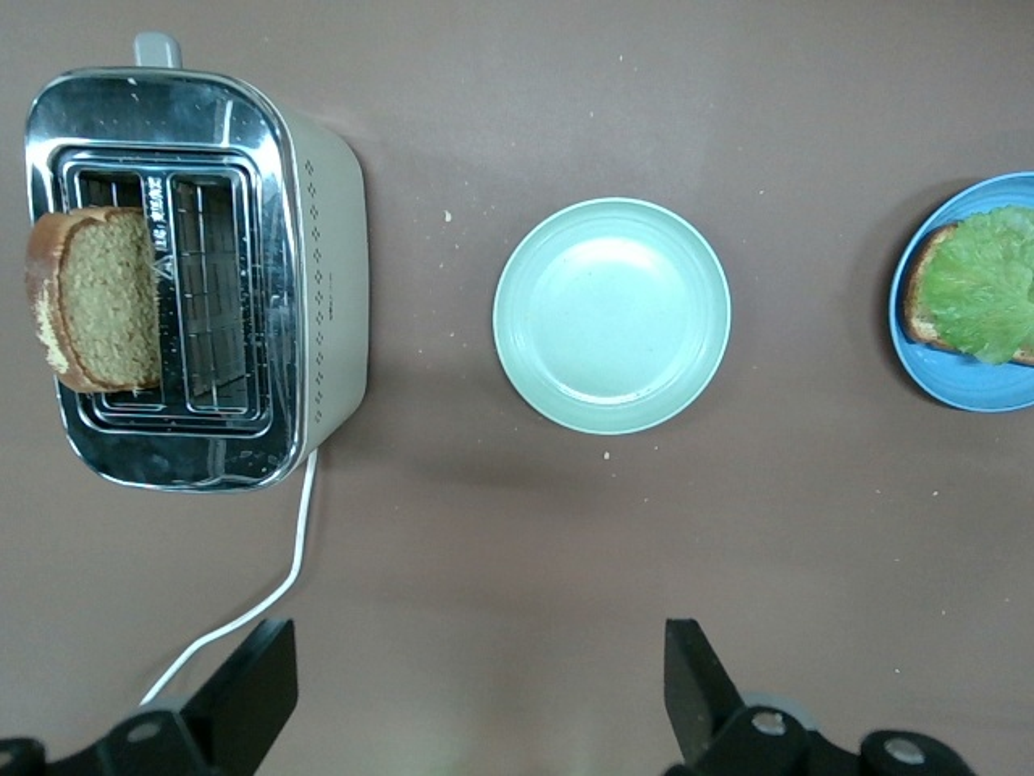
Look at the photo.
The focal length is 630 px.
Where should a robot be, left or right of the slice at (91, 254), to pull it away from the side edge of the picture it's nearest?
right

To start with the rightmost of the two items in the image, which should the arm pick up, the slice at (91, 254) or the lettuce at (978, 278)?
the lettuce

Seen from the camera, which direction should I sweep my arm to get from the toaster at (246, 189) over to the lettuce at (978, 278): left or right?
right

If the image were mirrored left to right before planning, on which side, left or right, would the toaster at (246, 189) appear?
right

